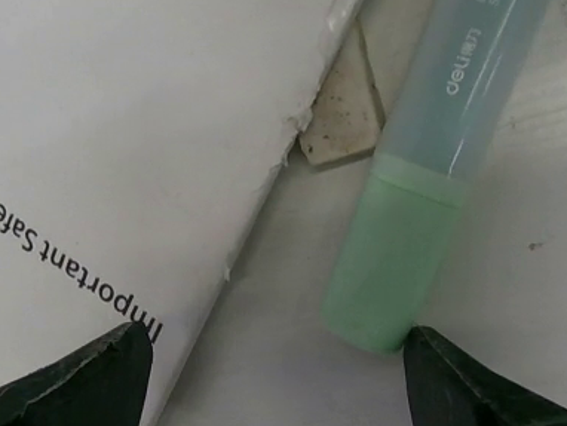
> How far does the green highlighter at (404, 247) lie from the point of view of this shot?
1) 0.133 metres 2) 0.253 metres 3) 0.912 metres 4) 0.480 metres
1
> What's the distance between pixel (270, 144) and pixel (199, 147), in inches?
0.9 inches
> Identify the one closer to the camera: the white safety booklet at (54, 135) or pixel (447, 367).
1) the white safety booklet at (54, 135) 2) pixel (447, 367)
2
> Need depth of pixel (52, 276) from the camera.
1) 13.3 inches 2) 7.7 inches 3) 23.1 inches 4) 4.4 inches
2
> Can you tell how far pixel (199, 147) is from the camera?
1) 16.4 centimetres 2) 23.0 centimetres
1
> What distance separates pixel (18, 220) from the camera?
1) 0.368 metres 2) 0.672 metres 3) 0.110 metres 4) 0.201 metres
4
